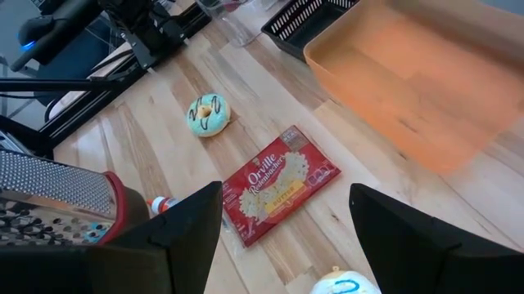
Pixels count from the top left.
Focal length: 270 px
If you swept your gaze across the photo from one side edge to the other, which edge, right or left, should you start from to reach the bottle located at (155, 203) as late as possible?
right

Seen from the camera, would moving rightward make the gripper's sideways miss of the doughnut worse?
yes

